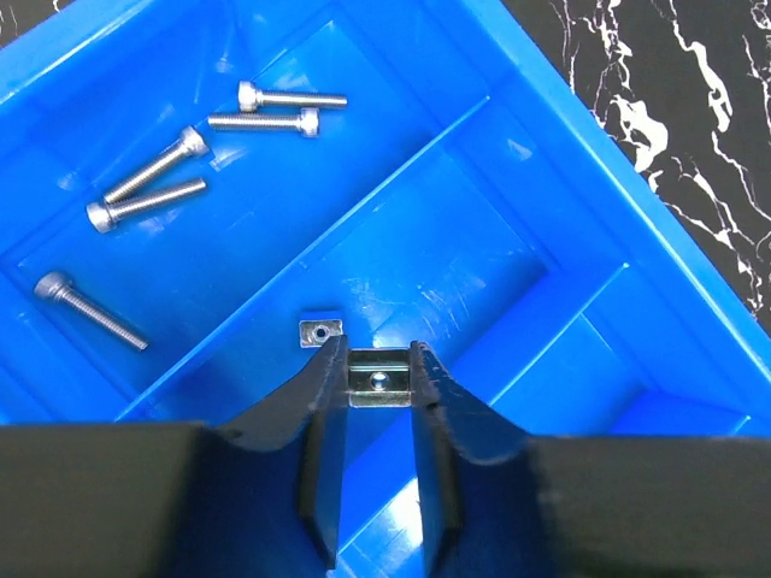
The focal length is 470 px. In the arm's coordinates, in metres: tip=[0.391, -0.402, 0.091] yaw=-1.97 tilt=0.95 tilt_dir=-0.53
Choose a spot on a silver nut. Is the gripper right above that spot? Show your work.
Silver nut: pixel (382, 377)
Going straight down, the gripper lands at: (381, 354)
Gap right in the image ~ -0.002 m
Gap up in the image ~ -0.006 m
Image right, in the arm's axes = (cos(yaw), sin(yaw)) = (cos(-1.97), sin(-1.97)) = (-0.389, -0.921)
Image up, in the arm's axes = (-sin(yaw), cos(yaw)) = (0.921, -0.389)
Move = gap right * image right + gap up * image up = -0.002 * (-0.389, -0.921) + (-0.006) * (0.921, -0.389) = (-0.005, 0.004) m
Target = tip + move = (0.391, -0.402) + (-0.005, 0.004) = (0.386, -0.398) m
Distance to move = sqrt((-0.005)**2 + 0.004**2) = 0.006 m
Lined up (within 0.02 m)? 0.006 < 0.02, so yes
